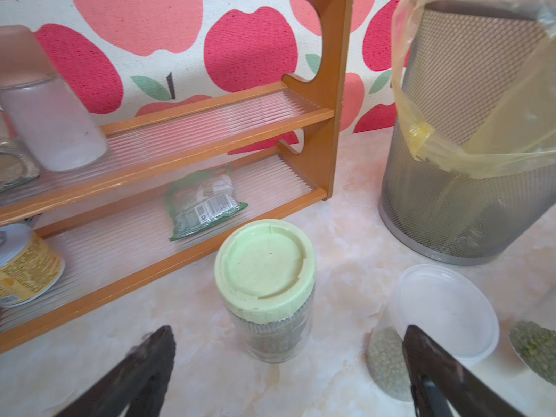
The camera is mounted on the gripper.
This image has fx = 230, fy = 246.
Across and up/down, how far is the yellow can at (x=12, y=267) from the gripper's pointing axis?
left by 31.9 centimeters / down by 9.4 centimeters
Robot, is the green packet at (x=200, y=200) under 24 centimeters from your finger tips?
nope
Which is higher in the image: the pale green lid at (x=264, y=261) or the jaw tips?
the pale green lid at (x=264, y=261)
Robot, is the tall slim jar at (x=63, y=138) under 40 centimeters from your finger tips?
yep
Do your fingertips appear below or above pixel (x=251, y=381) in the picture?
above
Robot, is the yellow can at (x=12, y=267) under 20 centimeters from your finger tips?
nope
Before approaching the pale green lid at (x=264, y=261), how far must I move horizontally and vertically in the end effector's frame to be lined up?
left by 2.0 centimeters / down by 3.4 centimeters
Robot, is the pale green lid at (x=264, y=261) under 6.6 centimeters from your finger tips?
nope
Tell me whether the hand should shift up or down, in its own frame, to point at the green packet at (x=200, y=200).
down
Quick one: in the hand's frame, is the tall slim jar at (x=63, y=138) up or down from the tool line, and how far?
up by 3.8 centimeters
